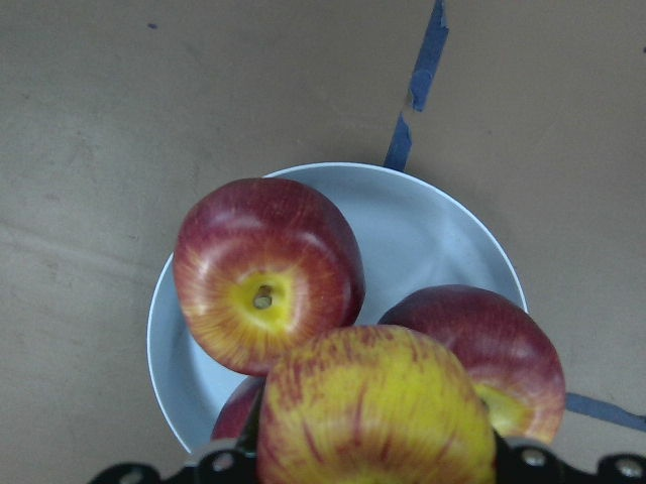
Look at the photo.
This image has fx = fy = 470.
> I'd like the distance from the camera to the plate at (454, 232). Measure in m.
approximately 0.219 meters
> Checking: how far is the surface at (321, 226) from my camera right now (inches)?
approximately 6.6 inches
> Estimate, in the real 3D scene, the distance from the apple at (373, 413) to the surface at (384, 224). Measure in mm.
approximately 130 millimeters
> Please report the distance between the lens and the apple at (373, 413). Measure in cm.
approximately 10.3 centimeters
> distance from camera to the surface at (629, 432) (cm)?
approximately 24.7 centimeters
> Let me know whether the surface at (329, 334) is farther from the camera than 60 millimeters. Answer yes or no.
yes
